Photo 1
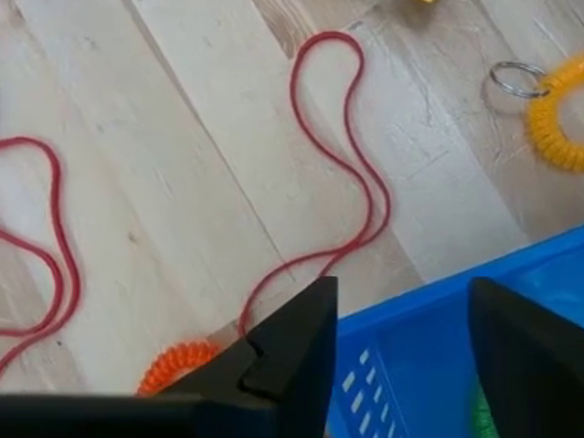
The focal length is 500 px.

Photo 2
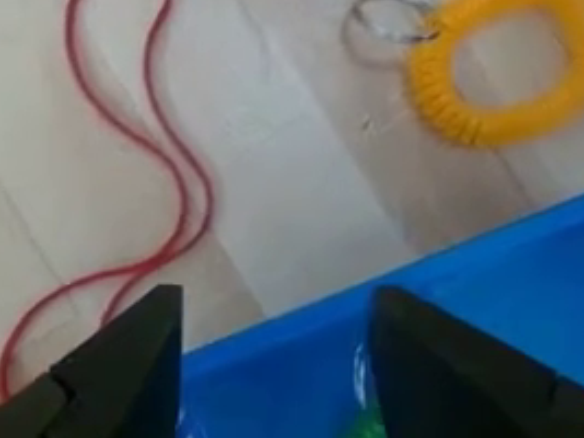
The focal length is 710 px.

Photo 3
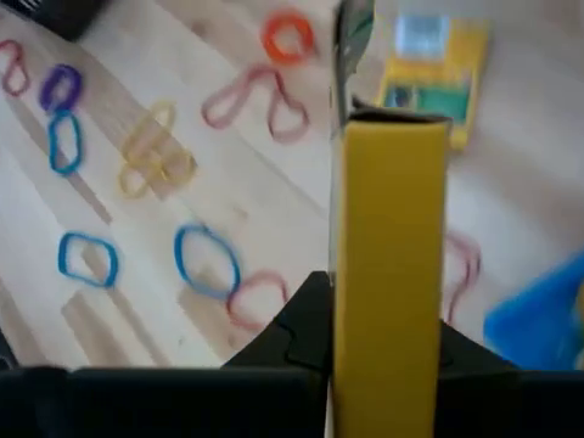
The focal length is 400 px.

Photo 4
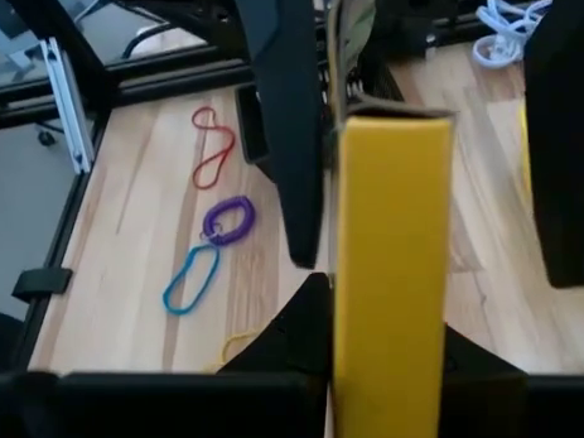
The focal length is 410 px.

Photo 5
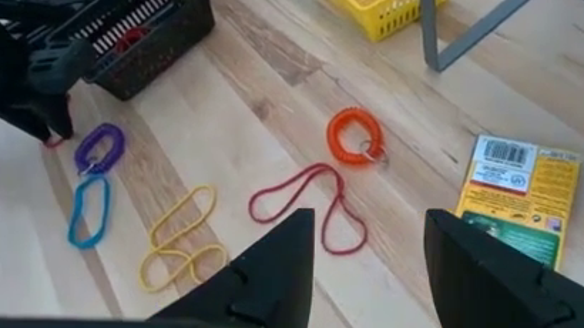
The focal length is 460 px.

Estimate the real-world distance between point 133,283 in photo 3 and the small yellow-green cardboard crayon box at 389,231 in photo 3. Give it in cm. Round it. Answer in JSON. {"answer_cm": 33}
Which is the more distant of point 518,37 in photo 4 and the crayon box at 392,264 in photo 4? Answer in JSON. {"answer": "point 518,37 in photo 4"}
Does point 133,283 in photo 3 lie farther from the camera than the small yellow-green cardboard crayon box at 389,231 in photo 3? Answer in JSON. {"answer": true}
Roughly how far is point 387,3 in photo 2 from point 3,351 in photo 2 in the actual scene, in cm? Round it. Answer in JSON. {"answer_cm": 15}
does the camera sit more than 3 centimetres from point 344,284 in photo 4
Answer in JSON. {"answer": true}
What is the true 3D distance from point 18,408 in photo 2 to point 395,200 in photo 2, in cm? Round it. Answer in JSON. {"answer_cm": 15}
